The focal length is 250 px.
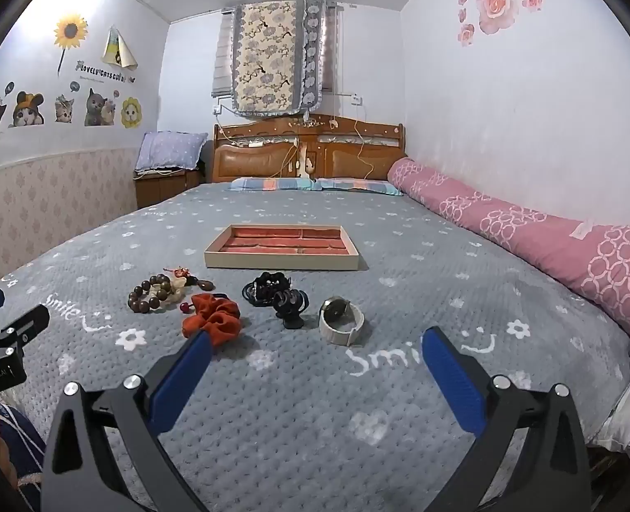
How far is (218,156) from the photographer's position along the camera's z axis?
210.8 centimetres

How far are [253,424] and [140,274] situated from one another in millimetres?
439

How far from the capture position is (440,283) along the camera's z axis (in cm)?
46.9

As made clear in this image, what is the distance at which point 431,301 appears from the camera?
1.325ft

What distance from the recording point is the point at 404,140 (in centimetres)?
215.5

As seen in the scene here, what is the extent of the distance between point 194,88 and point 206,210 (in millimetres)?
1879

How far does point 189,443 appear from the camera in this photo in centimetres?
15.9

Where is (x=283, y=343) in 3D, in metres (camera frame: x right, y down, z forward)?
(-0.039, 0.110, 0.307)

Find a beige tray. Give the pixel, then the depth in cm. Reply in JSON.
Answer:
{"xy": [282, 264], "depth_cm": 52.2}

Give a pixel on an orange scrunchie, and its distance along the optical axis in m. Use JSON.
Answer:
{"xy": [214, 318], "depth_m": 0.290}

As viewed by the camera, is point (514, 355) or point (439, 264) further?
point (439, 264)

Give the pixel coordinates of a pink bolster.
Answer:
[542, 231]

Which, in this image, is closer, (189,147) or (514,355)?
(514,355)

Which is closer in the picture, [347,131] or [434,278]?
[434,278]

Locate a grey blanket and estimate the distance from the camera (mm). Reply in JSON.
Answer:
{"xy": [315, 416], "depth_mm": 206}

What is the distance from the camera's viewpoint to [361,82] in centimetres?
199.5

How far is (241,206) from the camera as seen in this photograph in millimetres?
1191

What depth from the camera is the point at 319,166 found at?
213.4 centimetres

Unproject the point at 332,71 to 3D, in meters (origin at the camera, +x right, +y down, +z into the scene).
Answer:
(0.161, -1.749, 1.953)

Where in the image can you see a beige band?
(342, 319)

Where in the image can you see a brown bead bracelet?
(150, 298)

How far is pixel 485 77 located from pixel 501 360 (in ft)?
4.67

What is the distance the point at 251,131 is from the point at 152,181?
1.03 metres
